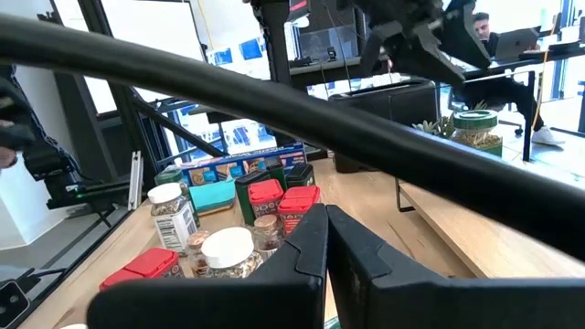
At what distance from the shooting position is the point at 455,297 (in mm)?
35

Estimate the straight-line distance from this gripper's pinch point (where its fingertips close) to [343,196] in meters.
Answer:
0.45

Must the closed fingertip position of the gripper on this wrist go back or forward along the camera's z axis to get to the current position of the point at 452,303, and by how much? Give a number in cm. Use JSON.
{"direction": "back", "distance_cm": 7.4}

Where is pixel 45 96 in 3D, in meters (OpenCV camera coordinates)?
(-1.969, -0.547, 2.298)

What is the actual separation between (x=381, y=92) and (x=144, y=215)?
56.4cm

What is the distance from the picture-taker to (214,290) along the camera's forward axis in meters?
0.04

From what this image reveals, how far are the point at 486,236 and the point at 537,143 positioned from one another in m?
3.07

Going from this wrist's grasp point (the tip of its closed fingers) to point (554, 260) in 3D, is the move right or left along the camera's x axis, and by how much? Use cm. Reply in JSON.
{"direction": "right", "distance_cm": 22.0}

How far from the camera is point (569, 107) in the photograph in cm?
290.5

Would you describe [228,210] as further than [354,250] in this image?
Yes

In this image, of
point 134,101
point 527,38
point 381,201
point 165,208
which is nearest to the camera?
point 165,208

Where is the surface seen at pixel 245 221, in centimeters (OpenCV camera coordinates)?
(-8.8, 9.6, 51.4)

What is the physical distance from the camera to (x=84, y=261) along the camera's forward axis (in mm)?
491

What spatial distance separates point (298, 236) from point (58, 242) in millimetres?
2860

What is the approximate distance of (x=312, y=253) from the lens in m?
0.07

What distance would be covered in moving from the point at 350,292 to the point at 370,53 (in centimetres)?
30.3

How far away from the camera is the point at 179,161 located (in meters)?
0.78

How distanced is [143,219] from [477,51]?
0.64 meters

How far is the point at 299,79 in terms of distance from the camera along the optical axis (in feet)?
3.45

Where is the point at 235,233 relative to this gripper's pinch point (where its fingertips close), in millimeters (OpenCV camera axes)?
(-67, 44, 165)

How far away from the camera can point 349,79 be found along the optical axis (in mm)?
1053

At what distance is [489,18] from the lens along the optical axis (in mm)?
2399

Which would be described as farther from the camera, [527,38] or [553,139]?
[553,139]

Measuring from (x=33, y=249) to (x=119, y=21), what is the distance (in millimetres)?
2297

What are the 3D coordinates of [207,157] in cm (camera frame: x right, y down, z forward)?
(-23.7, -2.2, 78.8)

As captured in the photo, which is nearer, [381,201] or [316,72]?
[381,201]

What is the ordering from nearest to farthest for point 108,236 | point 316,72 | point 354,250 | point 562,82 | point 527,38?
point 354,250
point 108,236
point 316,72
point 527,38
point 562,82
